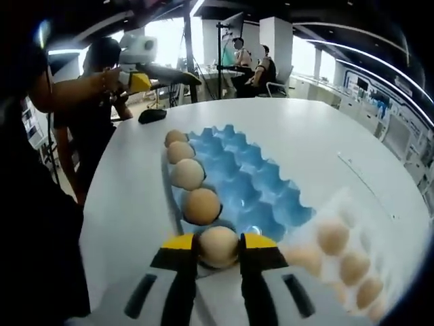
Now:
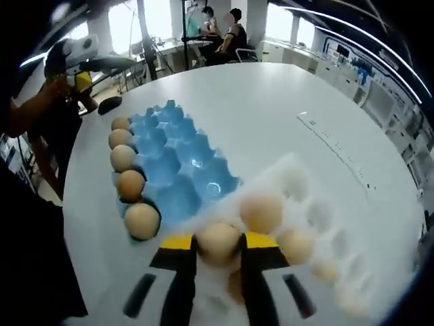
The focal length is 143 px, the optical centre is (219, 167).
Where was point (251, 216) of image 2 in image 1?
[327, 242]
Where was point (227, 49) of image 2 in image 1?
[258, 82]
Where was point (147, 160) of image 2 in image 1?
[221, 181]
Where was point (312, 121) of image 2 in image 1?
[350, 159]
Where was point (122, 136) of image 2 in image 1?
[187, 151]
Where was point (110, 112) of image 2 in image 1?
[152, 123]
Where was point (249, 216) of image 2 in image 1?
[325, 242]
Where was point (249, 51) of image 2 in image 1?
[278, 86]
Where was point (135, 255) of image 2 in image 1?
[206, 287]
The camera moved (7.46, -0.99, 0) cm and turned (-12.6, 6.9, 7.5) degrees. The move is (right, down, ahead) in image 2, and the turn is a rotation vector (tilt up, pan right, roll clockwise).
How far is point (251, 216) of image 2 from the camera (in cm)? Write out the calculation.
Same point in image 1: (327, 242)
Lens distortion: too large to triangulate
Depth by eye ≈ 12.6 cm
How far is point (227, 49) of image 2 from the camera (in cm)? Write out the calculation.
Same point in image 1: (258, 82)
Lens distortion: too large to triangulate
Depth by eye ≈ 144.0 cm
